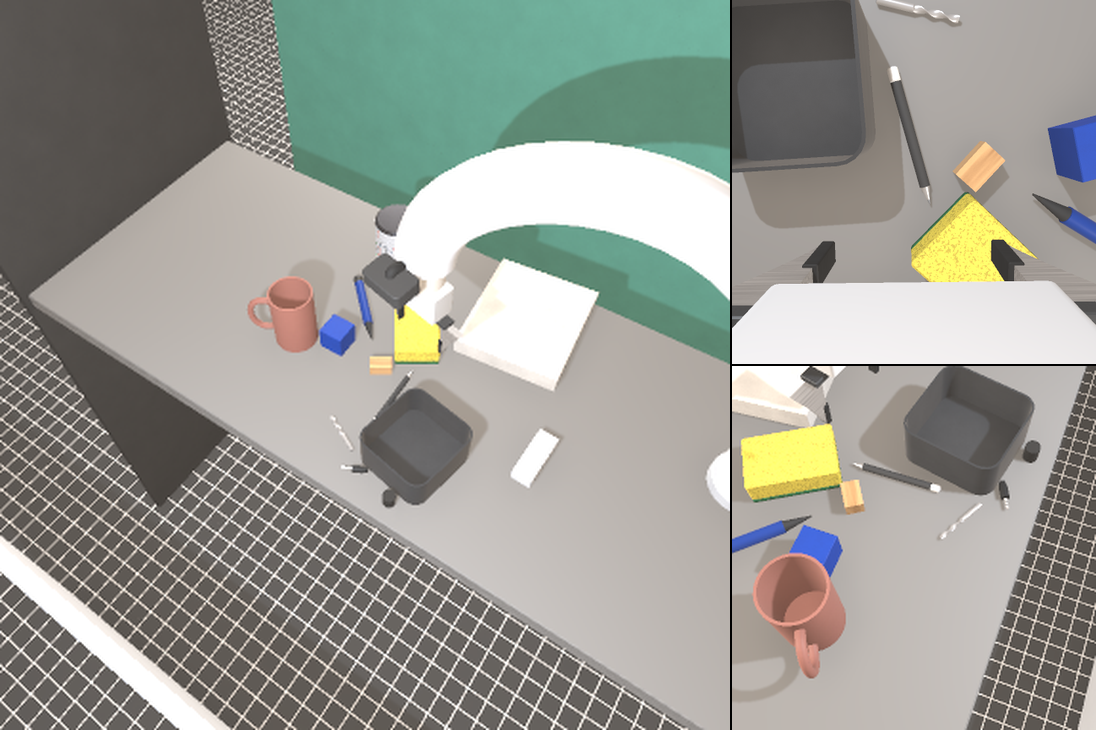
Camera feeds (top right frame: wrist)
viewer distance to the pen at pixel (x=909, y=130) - 23.7 cm
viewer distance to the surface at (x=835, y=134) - 24.2 cm
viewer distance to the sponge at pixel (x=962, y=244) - 22.7 cm
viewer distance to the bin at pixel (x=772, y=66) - 23.2 cm
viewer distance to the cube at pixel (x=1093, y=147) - 21.1 cm
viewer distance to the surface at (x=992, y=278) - 23.2 cm
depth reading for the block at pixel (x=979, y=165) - 23.5 cm
